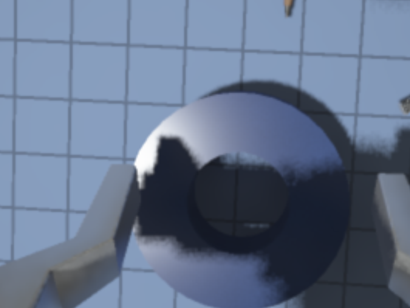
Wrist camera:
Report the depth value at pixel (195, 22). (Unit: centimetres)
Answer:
It's 18.5 cm away.
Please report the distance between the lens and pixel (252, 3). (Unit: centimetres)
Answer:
Its depth is about 18.2 cm.
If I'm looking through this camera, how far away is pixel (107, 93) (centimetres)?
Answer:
19.2 cm or so.
